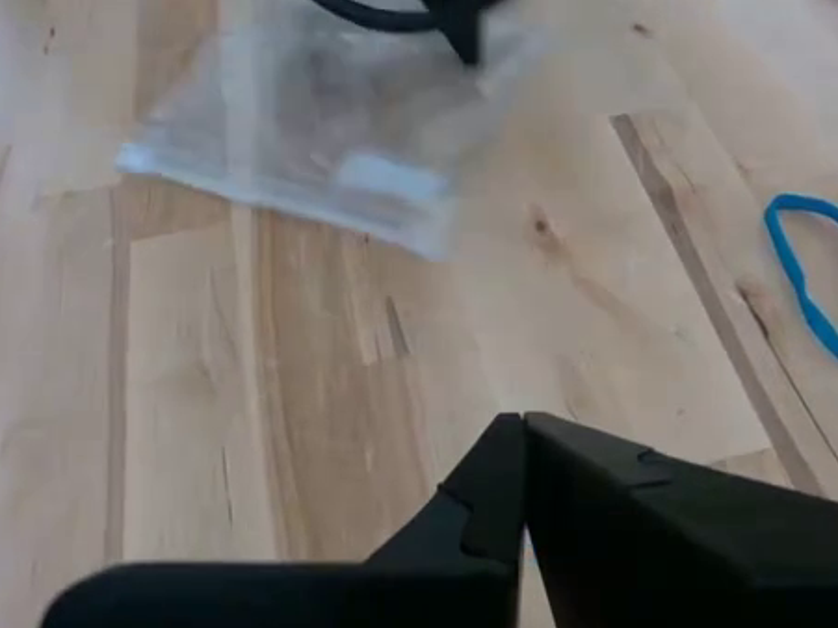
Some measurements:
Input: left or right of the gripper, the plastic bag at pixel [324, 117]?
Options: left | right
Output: left
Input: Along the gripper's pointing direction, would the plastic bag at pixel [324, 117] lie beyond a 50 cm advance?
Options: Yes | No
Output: No
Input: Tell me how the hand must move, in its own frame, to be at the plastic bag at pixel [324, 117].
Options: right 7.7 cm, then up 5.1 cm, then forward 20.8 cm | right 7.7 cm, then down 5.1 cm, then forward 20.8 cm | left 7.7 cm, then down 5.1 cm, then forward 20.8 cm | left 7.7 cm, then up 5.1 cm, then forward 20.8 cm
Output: left 7.7 cm, then up 5.1 cm, then forward 20.8 cm
